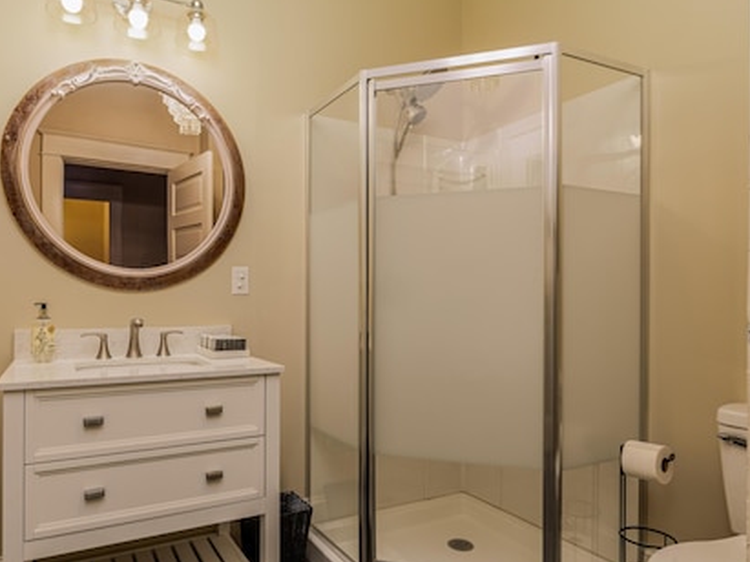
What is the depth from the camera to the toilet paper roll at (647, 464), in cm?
157.5
